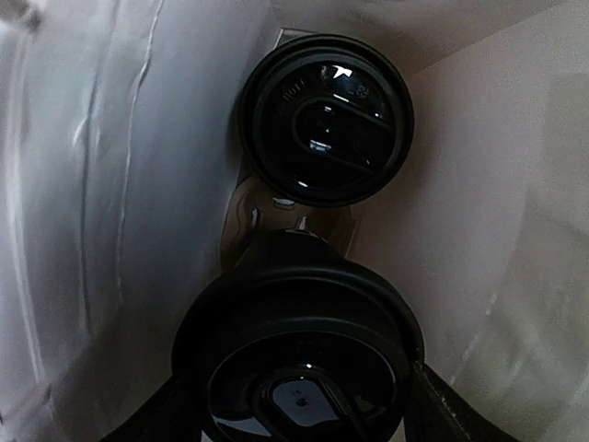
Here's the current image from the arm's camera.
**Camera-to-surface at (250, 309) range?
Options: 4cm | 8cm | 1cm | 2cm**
8cm

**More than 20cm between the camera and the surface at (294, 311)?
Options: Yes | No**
No

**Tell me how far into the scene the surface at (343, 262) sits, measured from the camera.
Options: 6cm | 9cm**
9cm

